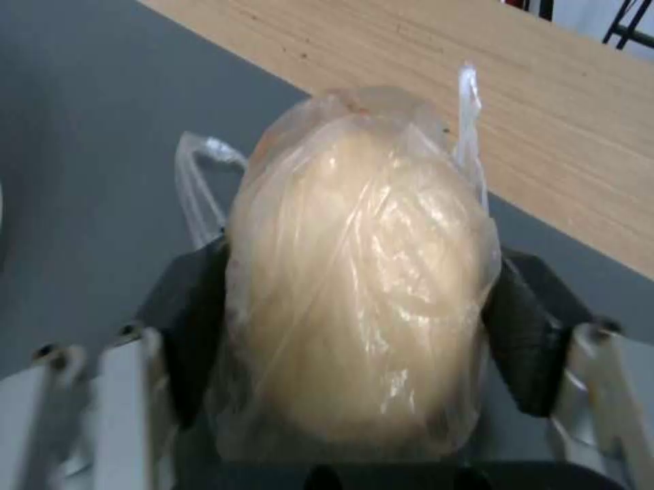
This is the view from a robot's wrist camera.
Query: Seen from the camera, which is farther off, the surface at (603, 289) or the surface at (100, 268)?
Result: The surface at (603, 289) sits farther back.
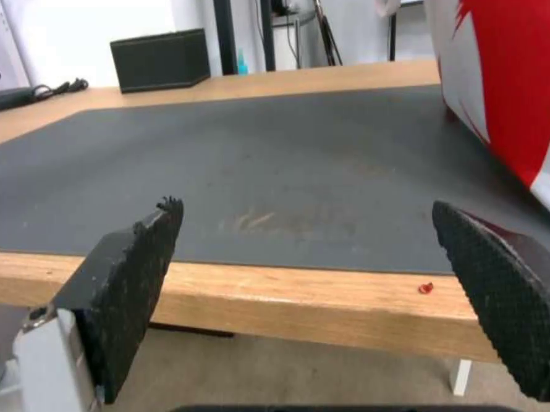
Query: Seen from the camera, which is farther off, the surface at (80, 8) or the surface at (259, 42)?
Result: The surface at (259, 42) sits farther back.
